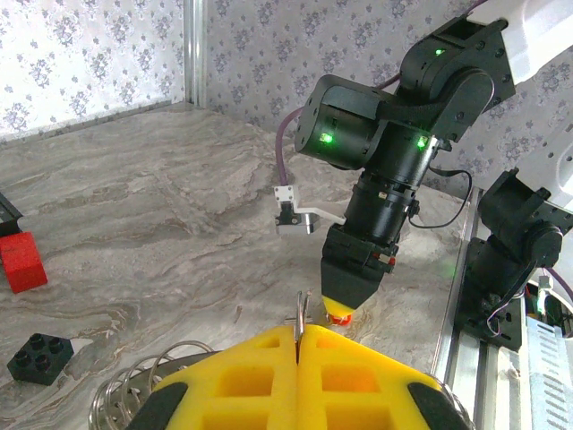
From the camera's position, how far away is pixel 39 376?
0.28 metres

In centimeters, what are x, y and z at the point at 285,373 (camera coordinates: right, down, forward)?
(-0.1, 3.0, 6.7)

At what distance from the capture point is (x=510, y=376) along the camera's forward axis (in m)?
0.35

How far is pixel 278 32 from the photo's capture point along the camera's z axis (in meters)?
0.79

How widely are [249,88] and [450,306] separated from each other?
697mm

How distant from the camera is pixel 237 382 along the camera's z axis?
0.07 meters

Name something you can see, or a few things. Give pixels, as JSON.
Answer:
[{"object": "keyring", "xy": [300, 313]}]

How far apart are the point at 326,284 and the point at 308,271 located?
0.10m

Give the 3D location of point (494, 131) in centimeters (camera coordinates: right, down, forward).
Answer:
(38.6, -16.0, 66.0)

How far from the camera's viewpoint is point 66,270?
1.254ft

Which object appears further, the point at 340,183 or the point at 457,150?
the point at 457,150

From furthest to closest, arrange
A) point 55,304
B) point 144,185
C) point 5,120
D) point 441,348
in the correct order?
point 5,120 > point 144,185 > point 441,348 > point 55,304

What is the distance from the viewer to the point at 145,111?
83.9cm

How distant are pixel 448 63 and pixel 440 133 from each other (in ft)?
0.17

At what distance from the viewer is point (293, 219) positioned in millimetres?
361

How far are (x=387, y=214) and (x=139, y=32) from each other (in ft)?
2.38

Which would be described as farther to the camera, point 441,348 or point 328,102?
point 441,348

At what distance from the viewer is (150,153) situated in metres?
0.63
